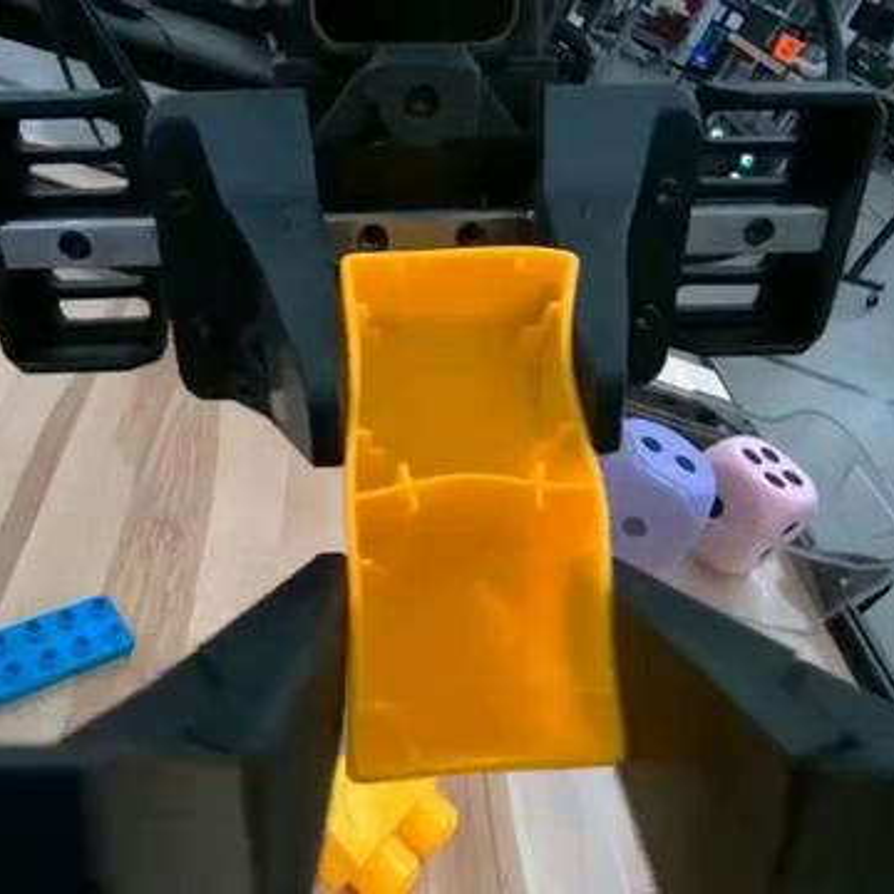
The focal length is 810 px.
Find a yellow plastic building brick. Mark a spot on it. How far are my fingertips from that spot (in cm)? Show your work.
Where the fingertips would meet: at (472, 588), depth ≈ 10.9 cm
Yellow plastic building brick: at (480, 684), depth ≈ 9.6 cm
Ahead = object depth - fingertip depth = 9.6 - 10.9 = -1.3 cm
Right of the fingertips ≈ 0.0 cm
Down from the fingertips ≈ 0.9 cm
Straight-line distance = √(ahead² + right² + down²) = √((-1.3)² + 0.0² + 0.9²) = 1.6 cm
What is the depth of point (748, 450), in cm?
61.8
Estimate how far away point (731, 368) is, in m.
3.313
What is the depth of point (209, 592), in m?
0.436
